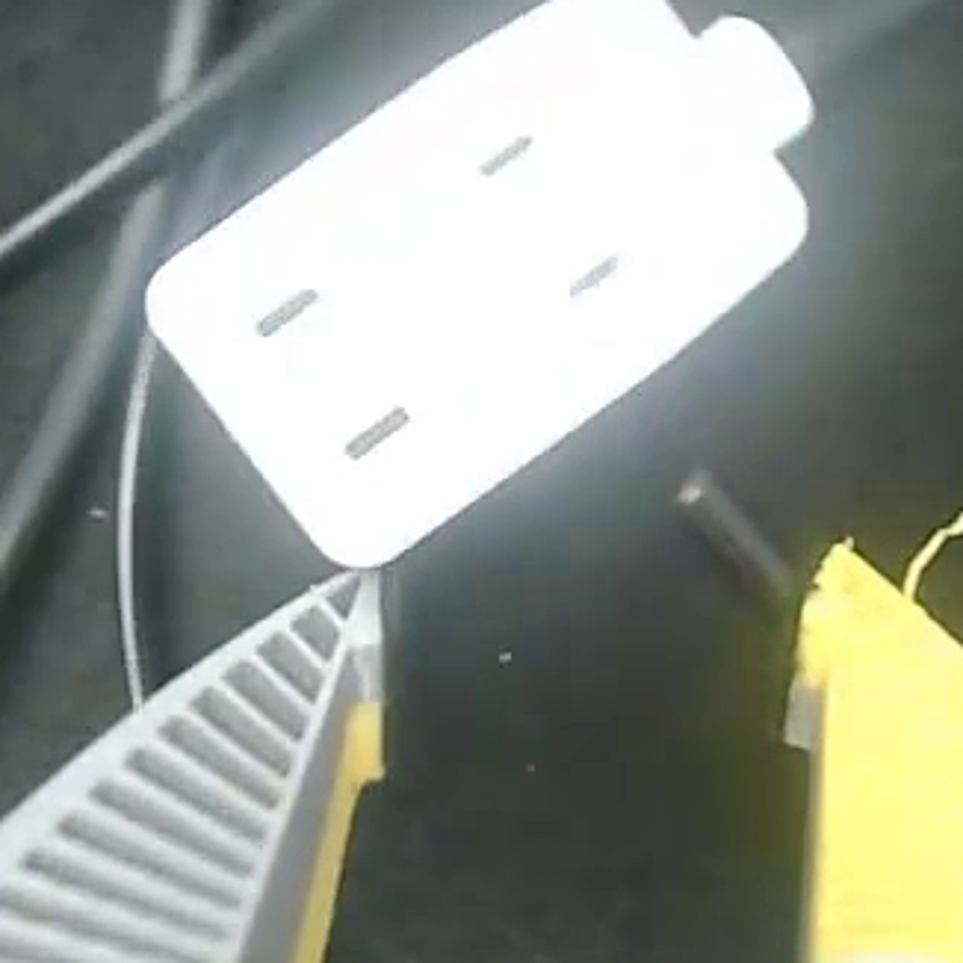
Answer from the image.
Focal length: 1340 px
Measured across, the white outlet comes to 3.1 cm.
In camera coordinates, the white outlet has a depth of 11.1 cm.
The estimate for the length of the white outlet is 5.8 cm.
